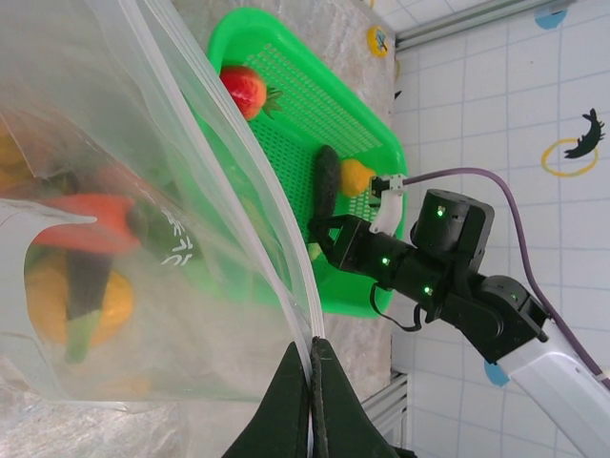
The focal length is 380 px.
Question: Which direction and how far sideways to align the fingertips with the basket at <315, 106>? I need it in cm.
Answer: Right: 1.0 cm.

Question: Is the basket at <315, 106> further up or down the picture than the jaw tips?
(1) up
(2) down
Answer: 1

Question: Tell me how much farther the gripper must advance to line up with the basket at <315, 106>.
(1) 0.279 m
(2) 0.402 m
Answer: 2

